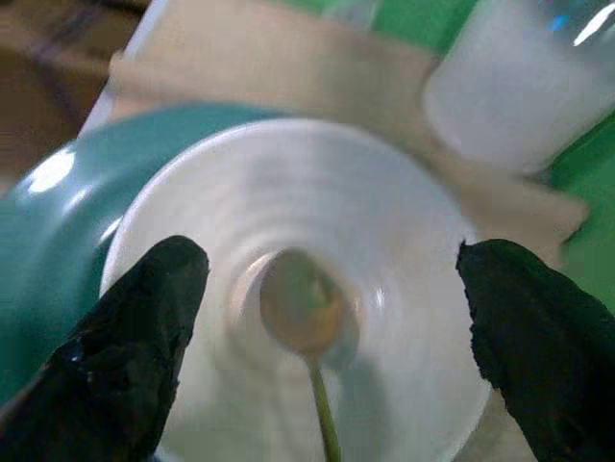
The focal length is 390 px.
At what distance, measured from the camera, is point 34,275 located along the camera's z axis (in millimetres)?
168

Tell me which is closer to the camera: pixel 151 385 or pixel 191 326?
pixel 151 385

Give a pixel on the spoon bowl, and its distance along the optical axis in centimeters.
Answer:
(299, 308), 18.9 centimeters

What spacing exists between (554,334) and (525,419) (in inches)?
0.83

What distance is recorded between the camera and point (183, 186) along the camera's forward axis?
158 mm

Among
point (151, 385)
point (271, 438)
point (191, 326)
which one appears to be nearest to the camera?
point (151, 385)

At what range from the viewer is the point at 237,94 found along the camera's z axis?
256 mm

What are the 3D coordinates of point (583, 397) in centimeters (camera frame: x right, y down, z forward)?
(4.3, 2.6, 6.1)

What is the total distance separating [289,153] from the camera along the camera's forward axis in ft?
0.57

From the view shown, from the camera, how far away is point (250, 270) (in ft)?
0.64

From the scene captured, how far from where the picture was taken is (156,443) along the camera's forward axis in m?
0.07

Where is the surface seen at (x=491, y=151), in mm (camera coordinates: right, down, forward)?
(116, -48, 245)

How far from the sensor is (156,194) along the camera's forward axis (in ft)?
0.48

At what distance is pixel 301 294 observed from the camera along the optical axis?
19.3cm

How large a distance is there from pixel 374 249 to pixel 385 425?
0.08 metres

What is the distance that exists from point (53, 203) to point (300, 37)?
0.21 m

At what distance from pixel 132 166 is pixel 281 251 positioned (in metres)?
0.09

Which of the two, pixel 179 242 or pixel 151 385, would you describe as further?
pixel 179 242
